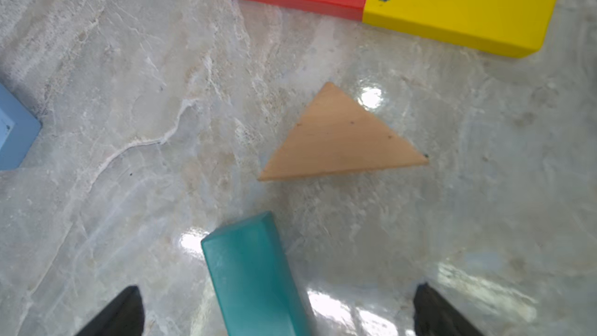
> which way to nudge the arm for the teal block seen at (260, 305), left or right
left
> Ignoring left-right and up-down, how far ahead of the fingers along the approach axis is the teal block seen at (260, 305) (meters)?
approx. 0.020 m
